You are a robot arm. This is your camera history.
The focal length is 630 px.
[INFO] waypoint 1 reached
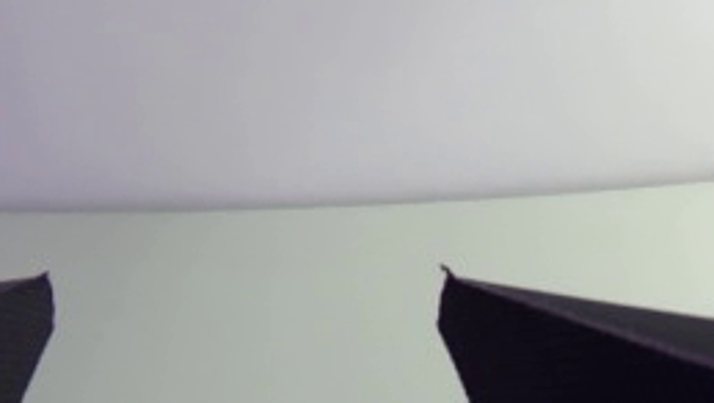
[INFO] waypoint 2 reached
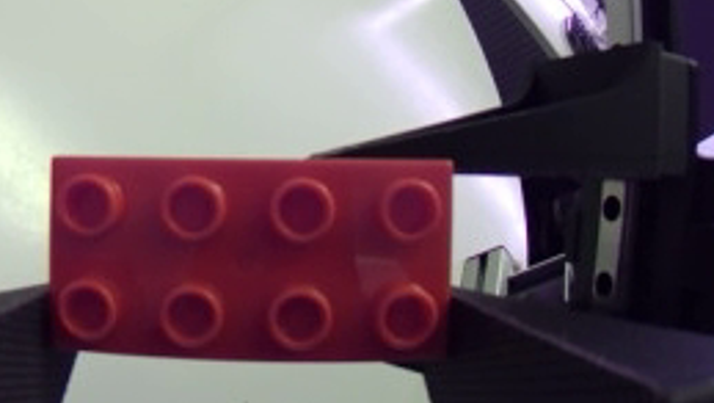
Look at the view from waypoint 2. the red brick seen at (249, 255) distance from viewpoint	0.098 metres.
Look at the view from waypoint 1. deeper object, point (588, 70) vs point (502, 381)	Point (588, 70).
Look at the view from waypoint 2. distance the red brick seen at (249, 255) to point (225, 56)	0.322 metres.
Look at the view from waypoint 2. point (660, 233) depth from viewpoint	0.148 metres.
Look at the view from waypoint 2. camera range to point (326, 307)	0.098 metres.
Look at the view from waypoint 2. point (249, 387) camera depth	0.312 metres.
